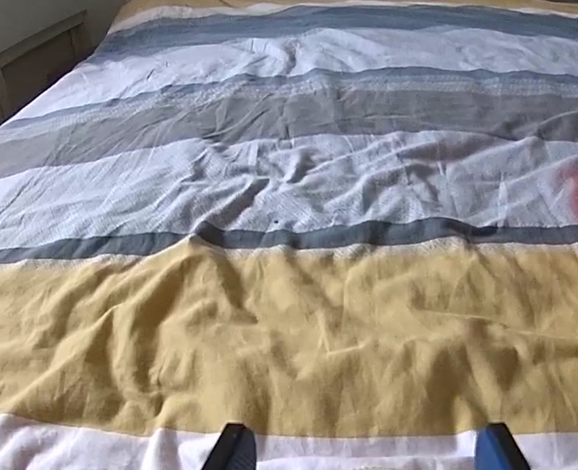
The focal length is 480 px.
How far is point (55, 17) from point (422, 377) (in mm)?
2174

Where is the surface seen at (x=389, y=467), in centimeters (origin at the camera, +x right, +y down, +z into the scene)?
(4.9, 11.8, 22.0)

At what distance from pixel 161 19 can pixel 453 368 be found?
1417 millimetres

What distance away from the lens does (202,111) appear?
66.6 centimetres

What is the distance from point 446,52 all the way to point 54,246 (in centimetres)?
71.6

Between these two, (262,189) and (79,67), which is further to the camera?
(79,67)

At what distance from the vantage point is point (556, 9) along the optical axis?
1.19 m

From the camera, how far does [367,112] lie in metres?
0.58

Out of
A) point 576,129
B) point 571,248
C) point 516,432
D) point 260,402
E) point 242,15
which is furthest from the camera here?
point 242,15

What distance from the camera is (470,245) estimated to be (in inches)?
14.09

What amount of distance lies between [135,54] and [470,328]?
1132 mm

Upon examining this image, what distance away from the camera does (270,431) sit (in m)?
0.25

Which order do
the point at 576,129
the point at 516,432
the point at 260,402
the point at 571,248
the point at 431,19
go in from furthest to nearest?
1. the point at 431,19
2. the point at 576,129
3. the point at 571,248
4. the point at 260,402
5. the point at 516,432

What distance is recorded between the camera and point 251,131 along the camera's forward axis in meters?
0.58

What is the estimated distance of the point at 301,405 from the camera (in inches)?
10.13

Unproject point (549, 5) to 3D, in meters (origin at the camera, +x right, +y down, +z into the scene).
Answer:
(0.775, -0.767, 1.232)

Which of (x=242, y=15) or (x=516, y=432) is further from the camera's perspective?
(x=242, y=15)

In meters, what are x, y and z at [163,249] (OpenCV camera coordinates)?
(-0.108, 0.010, 0.403)

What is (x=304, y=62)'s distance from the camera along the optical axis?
0.81 metres

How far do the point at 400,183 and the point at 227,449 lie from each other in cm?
37.3

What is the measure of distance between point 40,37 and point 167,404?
197.9 cm

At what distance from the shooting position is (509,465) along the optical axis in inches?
3.30

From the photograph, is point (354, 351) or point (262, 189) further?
point (262, 189)
